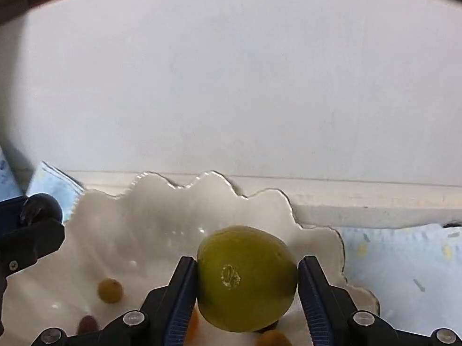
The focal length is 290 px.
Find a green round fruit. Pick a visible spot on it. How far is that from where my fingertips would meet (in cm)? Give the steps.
Where the fingertips would meet: at (250, 264), depth ≈ 12.9 cm
Green round fruit: at (247, 269), depth ≈ 10.2 cm
Forward = object depth - fingertip depth = 10.2 - 12.9 = -2.7 cm
Right of the fingertips ≈ -0.1 cm
Down from the fingertips ≈ -0.6 cm
Total distance = √(forward² + right² + down²) = √((-2.7)² + (-0.1)² + (-0.6)²) = 2.8 cm
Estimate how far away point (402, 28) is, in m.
0.176
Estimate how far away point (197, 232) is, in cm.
26.0
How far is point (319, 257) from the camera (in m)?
0.205
